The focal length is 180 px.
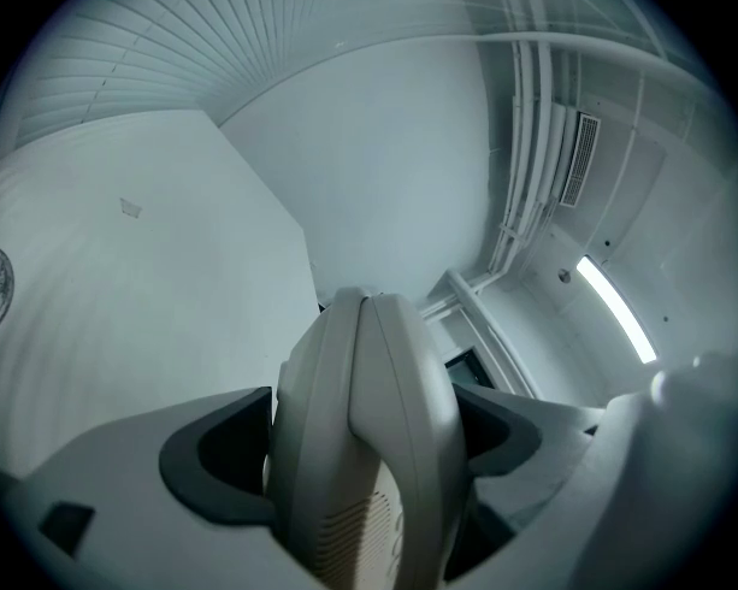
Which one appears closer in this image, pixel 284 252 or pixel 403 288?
pixel 284 252

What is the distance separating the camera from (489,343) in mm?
2363

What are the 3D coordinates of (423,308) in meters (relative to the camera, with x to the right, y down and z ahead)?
(0.899, 0.229, 2.946)

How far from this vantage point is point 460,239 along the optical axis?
2201 mm

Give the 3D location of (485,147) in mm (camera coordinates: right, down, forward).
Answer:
(1123, -1421, 1296)

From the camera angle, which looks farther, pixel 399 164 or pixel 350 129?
pixel 399 164

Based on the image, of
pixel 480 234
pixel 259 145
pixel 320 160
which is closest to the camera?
pixel 259 145

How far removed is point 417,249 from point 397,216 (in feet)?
1.89

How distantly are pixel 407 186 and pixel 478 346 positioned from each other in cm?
244.1

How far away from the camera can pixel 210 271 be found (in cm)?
20.7

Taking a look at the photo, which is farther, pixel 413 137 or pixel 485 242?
pixel 485 242

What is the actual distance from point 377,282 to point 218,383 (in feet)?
7.38

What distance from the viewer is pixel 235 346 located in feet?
0.64

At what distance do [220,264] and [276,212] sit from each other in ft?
1.38

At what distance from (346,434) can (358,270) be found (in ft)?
6.74

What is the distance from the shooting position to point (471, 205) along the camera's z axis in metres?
1.83

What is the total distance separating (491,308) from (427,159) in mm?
2211

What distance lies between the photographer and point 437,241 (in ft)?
6.94

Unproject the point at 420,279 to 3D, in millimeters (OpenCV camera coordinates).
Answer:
(761, -223, 2619)

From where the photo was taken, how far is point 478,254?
259.1cm

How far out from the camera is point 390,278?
94.11 inches

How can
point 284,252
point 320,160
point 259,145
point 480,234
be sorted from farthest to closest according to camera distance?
1. point 480,234
2. point 320,160
3. point 259,145
4. point 284,252

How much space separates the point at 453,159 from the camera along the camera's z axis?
4.423ft
